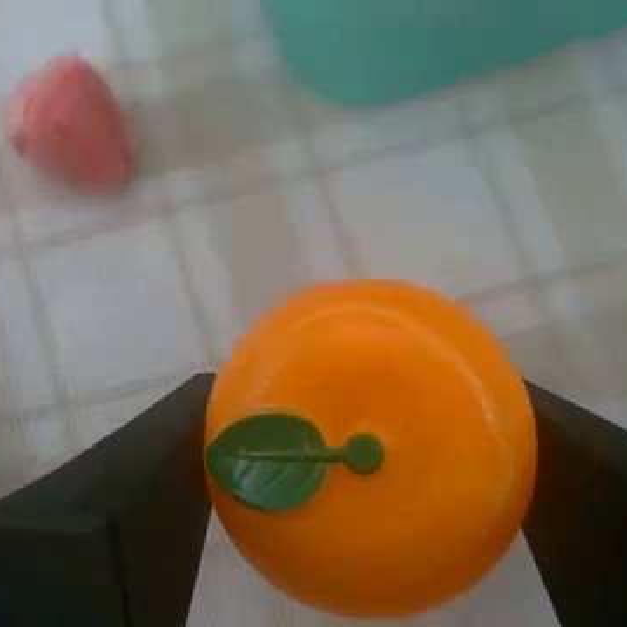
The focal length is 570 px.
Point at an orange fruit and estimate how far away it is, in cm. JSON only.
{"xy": [375, 532], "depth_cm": 7.3}
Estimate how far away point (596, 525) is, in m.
0.076
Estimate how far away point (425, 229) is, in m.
0.130
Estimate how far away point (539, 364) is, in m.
0.124
